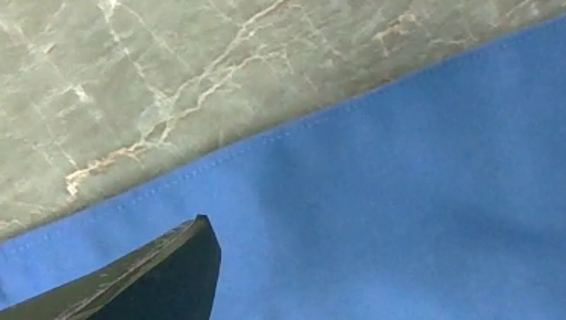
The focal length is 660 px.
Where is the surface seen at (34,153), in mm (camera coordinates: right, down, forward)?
(-69, -2, 203)

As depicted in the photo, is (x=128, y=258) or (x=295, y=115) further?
(x=295, y=115)

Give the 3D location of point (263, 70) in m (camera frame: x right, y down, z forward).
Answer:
(-0.005, -0.025, 0.188)

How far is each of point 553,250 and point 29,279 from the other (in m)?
0.146

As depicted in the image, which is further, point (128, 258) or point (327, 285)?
point (327, 285)

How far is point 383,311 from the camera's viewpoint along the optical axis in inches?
7.28

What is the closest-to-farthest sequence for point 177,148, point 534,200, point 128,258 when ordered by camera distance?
1. point 128,258
2. point 534,200
3. point 177,148

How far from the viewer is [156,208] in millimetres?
194

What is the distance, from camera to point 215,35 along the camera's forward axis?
190 millimetres

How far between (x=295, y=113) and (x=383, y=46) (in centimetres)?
3.1

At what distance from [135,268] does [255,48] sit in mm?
90

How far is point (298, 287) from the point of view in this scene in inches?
7.47

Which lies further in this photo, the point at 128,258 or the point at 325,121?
the point at 325,121

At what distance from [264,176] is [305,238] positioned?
21 mm

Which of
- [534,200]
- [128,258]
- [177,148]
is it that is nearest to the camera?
[128,258]

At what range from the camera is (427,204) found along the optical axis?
18.0 cm

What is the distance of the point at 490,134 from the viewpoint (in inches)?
6.91

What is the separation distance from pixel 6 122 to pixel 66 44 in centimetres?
2.8

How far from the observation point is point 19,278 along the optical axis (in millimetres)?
198

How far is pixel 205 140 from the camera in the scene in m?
0.193

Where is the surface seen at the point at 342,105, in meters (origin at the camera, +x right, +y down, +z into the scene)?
(0.017, -0.015, 0.183)

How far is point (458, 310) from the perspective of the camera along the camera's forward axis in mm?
181
